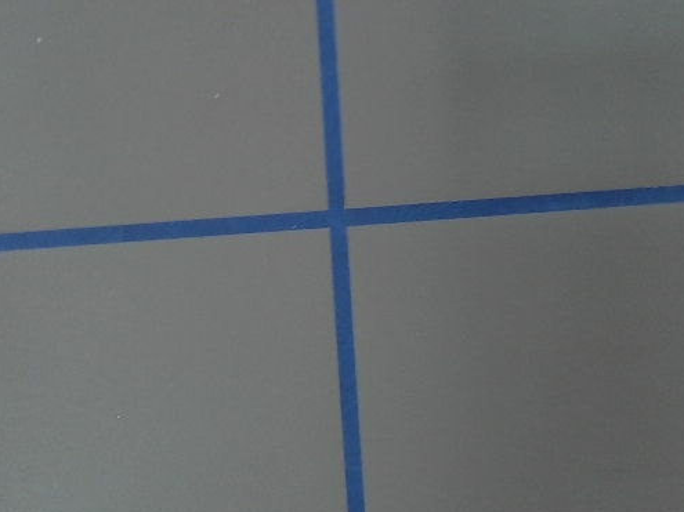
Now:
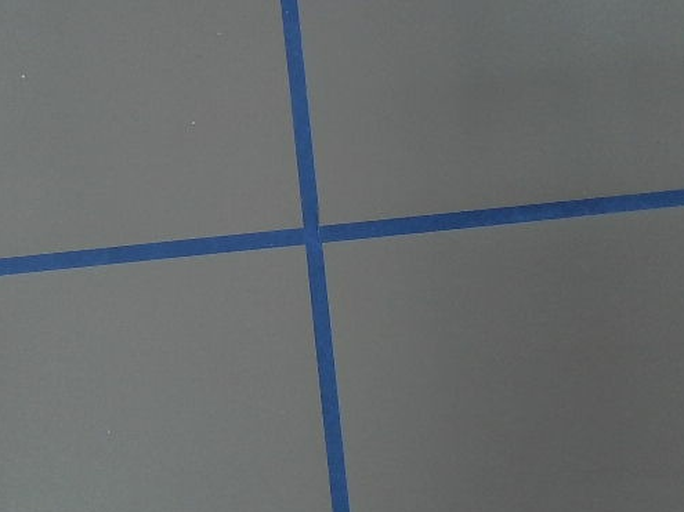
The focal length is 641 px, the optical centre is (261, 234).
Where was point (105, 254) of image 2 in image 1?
[120, 231]
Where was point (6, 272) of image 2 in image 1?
[15, 246]
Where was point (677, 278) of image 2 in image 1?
out of view
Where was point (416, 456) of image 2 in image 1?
[436, 449]
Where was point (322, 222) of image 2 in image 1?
[348, 205]
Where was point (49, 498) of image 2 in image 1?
[54, 482]
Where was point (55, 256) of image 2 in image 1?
[68, 230]
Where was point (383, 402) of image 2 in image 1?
[404, 393]
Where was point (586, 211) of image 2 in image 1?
[621, 203]
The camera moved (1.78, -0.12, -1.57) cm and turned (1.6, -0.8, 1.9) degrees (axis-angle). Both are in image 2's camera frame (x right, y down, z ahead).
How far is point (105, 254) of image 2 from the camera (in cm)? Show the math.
Match in image 1: (120, 231)
Lens distortion: small
Without the rotation = (120, 231) rotated by (-1.6, 0.8, -1.9) degrees = (130, 253)
Shift in x = 130 − 105 = 25 px
Pixels from centre = 130 − 261 = -131 px
Depth = (focal length × move right − pixels from centre × move ahead) / shift = (641 × 1.78 − (-131) × (-1.57)) / 25 = (1140.98 − 205.67) / 25 = 935.31 / 25 = 37.4 cm
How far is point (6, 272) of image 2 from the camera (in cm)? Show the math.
Match in image 1: (15, 246)
Lens distortion: small
Without the rotation = (15, 246) rotated by (-1.6, 0.8, -1.9) degrees = (26, 272)
Shift in x = 26 − 6 = 20 px
Pixels from centre = 26 − 261 = -235 px
Depth = (focal length × move right − pixels from centre × move ahead) / shift = (641 × 1.78 − (-235) × (-1.57)) / 20 = (1140.98 − 368.95) / 20 = 772.03 / 20 = 38.6 cm
